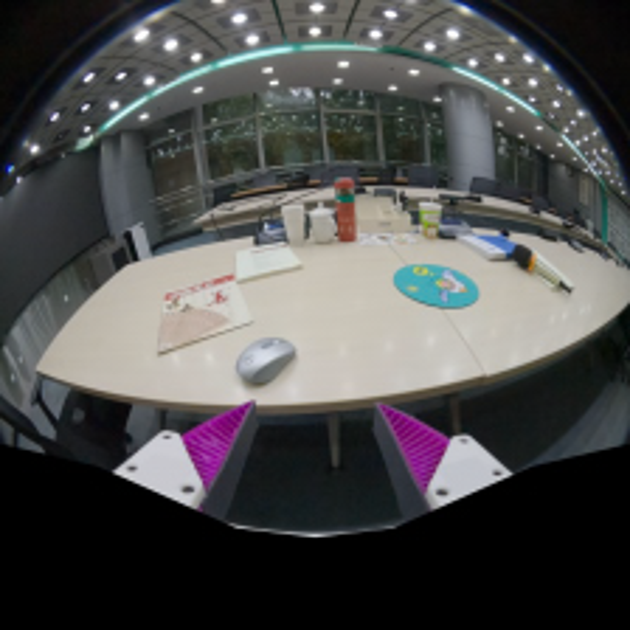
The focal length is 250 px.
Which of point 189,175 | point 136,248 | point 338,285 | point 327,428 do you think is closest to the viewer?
point 338,285

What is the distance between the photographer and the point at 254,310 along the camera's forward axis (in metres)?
0.52

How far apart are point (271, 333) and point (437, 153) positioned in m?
6.72

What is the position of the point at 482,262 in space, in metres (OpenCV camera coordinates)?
(0.528, -0.162, 0.635)

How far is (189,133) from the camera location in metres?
3.67

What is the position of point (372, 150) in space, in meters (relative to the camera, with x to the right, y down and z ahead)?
(1.326, -3.794, 4.672)

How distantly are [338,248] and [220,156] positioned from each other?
520.4 centimetres

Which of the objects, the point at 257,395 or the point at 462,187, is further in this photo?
the point at 462,187

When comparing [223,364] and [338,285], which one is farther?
[338,285]

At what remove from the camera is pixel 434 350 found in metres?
0.37

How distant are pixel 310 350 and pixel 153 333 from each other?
1.233 feet

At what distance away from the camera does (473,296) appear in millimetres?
479

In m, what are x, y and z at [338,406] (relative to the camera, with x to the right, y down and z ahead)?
(0.032, 0.126, 0.319)

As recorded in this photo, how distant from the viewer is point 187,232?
4810 millimetres

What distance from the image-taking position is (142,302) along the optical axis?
0.62 m

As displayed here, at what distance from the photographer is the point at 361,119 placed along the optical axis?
4.19 meters

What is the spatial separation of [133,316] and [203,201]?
517.6 cm

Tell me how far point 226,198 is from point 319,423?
14.873ft

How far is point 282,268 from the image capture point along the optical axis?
0.66 metres

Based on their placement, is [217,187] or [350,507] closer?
[350,507]

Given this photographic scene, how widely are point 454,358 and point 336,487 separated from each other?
30.59 inches

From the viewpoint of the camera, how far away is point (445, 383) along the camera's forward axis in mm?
309

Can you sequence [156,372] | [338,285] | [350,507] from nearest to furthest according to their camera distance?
1. [156,372]
2. [338,285]
3. [350,507]
